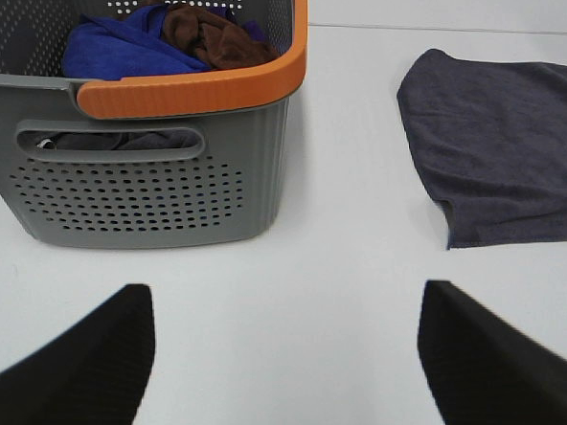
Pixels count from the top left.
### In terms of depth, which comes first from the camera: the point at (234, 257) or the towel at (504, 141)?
The point at (234, 257), by the look of it.

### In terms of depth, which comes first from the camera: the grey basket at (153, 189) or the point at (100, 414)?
The point at (100, 414), by the look of it.

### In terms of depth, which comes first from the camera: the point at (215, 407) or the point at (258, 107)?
The point at (258, 107), by the look of it.

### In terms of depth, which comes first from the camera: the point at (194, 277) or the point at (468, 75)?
The point at (194, 277), by the look of it.

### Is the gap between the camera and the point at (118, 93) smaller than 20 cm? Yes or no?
no

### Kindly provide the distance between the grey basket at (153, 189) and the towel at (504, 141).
Somewhere around 40.2 cm.

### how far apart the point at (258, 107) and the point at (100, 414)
About 23.6 cm apart.

